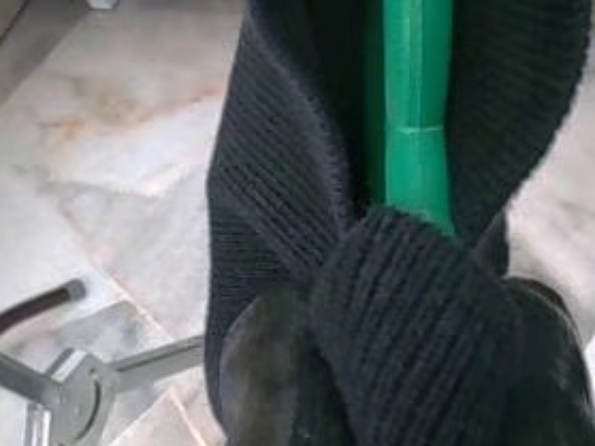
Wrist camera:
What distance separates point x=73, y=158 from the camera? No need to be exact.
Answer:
116 centimetres
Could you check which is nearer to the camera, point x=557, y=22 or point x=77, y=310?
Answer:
Point x=557, y=22
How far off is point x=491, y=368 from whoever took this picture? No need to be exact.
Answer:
6 centimetres
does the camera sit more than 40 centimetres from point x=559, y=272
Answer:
Yes
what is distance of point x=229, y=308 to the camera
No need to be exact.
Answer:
11 centimetres
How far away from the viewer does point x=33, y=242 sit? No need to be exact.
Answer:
110 centimetres
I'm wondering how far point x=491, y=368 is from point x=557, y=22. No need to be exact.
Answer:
4 centimetres
